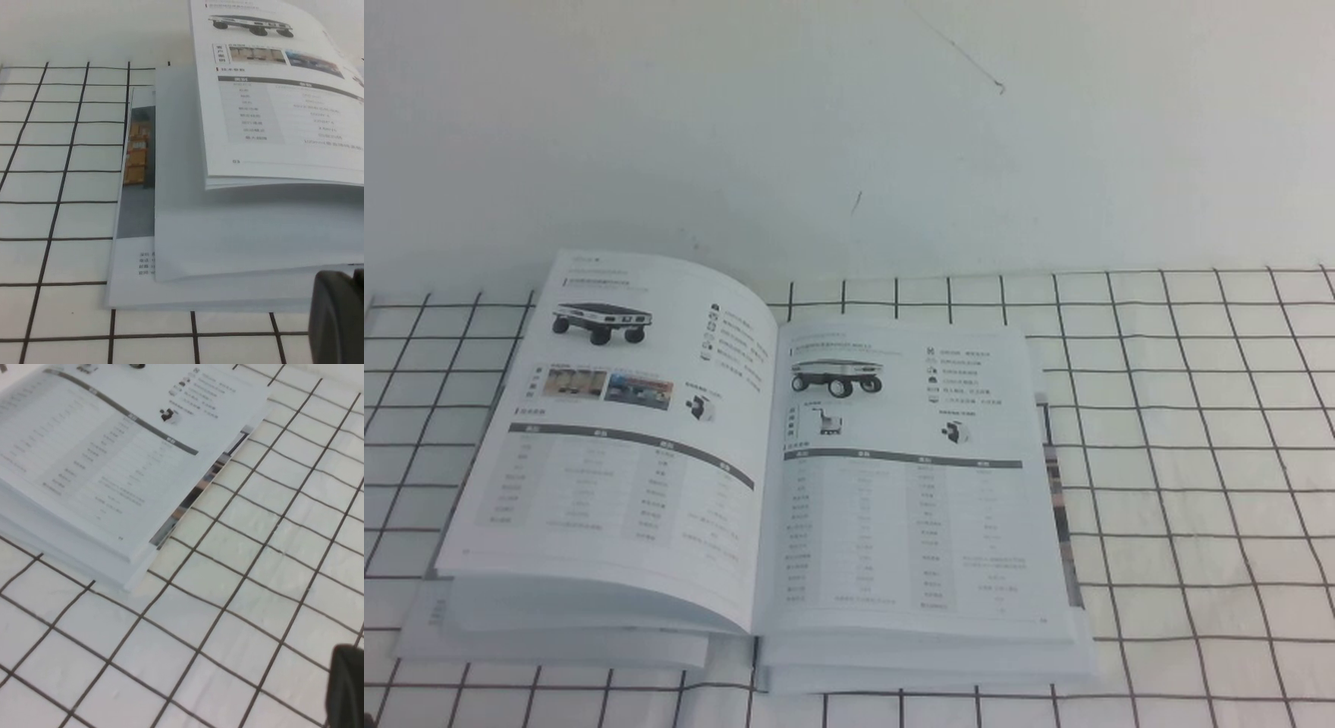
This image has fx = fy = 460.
- When you look at this photo, can you tell me which of the two, the orange-and-grey picture strip located at (138,148) or the spot at pixel (306,80), is positioned farther away from the camera that took it? Answer in a sentence.
- It's the orange-and-grey picture strip located at (138,148).
- which is nearer, the spot at pixel (46,20) or the spot at pixel (245,92)
Answer in a sentence.
- The spot at pixel (245,92) is closer to the camera.
- The spot at pixel (104,151): more than 27cm from the lens or not? Yes or no?
- yes
- How far does the camera sit from the spot at pixel (102,127)? Tell me briefly.
- 45.5cm.
